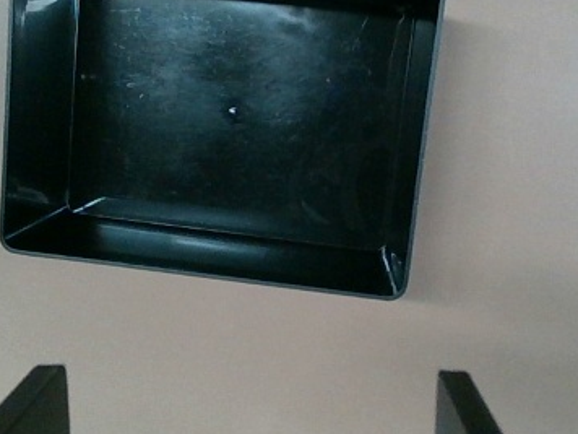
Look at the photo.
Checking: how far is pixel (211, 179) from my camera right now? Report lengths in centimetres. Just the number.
57.7
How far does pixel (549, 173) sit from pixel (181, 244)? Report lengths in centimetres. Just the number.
33.0
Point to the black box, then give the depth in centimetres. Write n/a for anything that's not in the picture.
(414, 138), 51.8 cm
